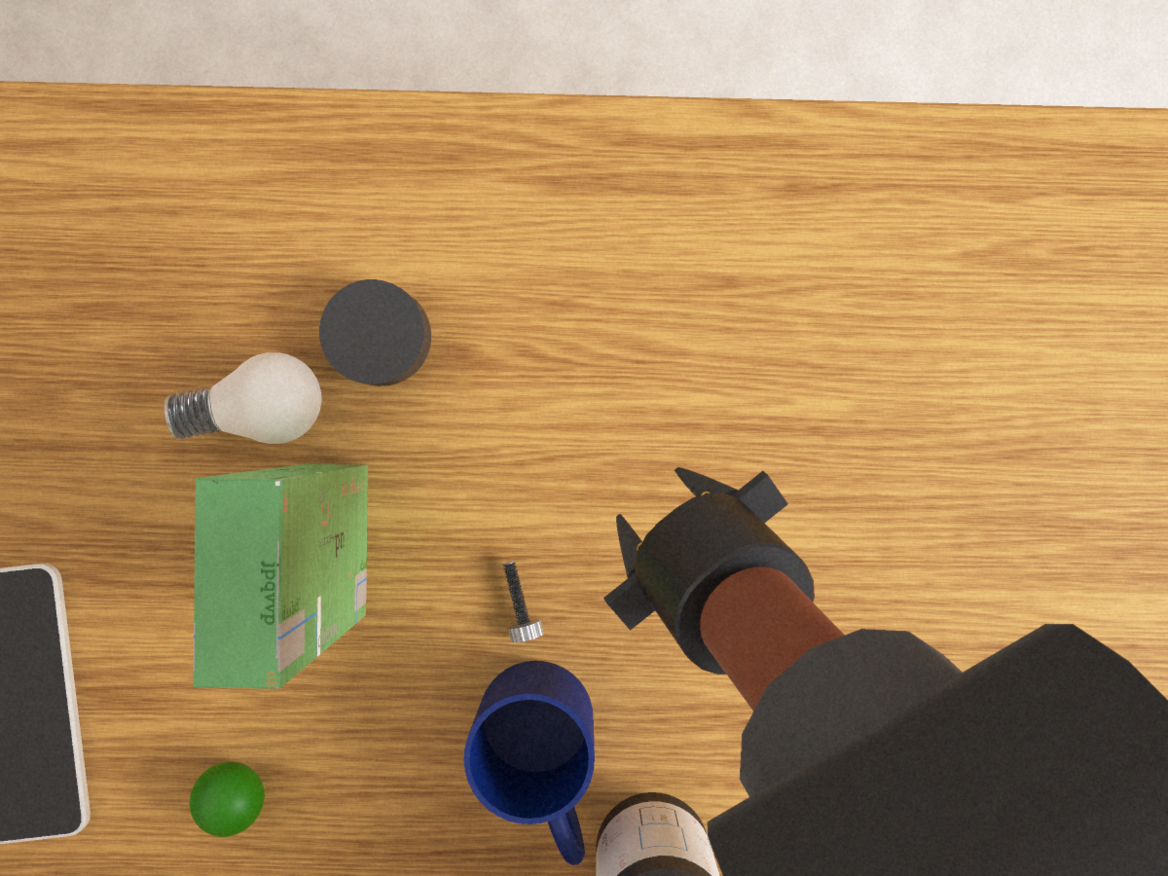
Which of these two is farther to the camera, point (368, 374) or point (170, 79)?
point (170, 79)

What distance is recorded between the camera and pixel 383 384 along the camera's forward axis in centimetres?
58.5

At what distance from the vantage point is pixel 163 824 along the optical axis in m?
0.601

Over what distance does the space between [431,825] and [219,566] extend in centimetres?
25.1

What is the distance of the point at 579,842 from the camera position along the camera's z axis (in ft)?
1.839

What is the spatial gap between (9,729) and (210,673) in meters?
0.248

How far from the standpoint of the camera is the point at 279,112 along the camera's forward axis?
23.51 inches

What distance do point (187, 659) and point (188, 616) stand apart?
0.081 ft

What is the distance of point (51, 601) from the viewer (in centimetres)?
59.1

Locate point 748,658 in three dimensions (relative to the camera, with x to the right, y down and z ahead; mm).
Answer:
(56, 75, 354)

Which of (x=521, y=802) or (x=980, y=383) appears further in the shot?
(x=980, y=383)

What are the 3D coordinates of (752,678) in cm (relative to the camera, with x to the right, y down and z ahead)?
(5.7, 8.1, 34.9)

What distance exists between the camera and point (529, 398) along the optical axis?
23.57 inches

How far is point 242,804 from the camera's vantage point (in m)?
0.566

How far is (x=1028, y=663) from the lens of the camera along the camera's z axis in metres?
0.261

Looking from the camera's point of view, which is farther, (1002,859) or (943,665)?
(943,665)

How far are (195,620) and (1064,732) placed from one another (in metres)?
0.331
